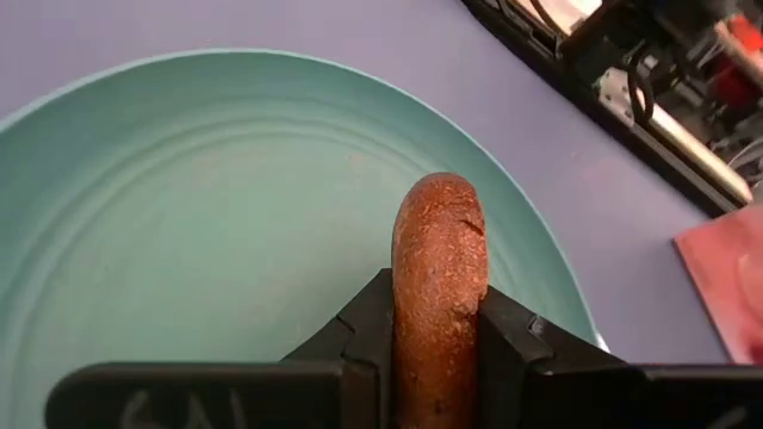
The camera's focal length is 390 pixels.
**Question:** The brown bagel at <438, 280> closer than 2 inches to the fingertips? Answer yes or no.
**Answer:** yes

